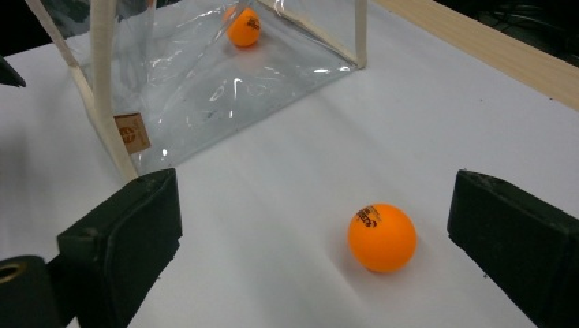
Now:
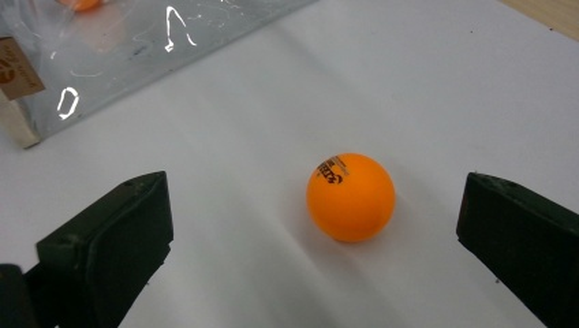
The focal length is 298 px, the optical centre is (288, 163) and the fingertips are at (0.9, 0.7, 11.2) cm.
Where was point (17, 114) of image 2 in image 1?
[131, 165]
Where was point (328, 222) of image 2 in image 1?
[365, 256]
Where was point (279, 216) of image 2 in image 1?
[326, 252]
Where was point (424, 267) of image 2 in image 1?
[441, 294]
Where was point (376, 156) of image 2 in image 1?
[402, 206]
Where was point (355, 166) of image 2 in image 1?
[386, 213]
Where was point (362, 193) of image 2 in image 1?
[391, 234]
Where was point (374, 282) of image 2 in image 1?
[402, 305]
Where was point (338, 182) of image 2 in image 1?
[373, 225]
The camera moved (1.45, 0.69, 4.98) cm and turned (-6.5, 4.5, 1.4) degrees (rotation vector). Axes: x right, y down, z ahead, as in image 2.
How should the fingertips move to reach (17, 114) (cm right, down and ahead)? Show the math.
In image 1: (131, 165)
Lens distortion: small
Corrected for the turn = (131, 165) rotated by (6.5, -4.5, -1.4) degrees = (98, 135)
Parallax in x = 98 - 17 = 81 px
Pixels from centre = 98 - 288 = -190 px
Depth = (focal length * move right - pixels from centre * move ahead) / parallax = (298 * 1.45 - (-190) * 4.98) / 81 = (432.1 - (-946.2)) / 81 = 1378.3 / 81 = 17.0 cm
Right of the camera ≈ -15.7 cm
Down from the camera ≈ -2.8 cm
Offset = (right, down, depth) - fingertips = (-15.7, -2.8, 17.0) - (0.9, 0.7, 11.2) = (-16.6, -3.5, 5.8) cm
If I closed now, would that point be between the fingertips? no
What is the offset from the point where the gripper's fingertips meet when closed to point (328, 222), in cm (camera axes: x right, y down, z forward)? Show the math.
In image 1: (365, 256)
Lens distortion: small, but the point shifts too little to triangulate reliably
Depth by eye ≈ 12.7 cm
Right of the camera = (x - centre x) * depth / focal length = (328 - 288) * 12.7 / 298 = 1.7 cm
Down from the camera = (y - centre y) * depth / focal length = (222 - 163) * 12.7 / 298 = 2.5 cm
Offset = (right, down, depth) - fingertips = (1.7, 2.5, 12.7) - (0.9, 0.7, 11.2) = (0.8, 1.8, 1.5) cm
If I closed now, would that point be between the fingertips? no
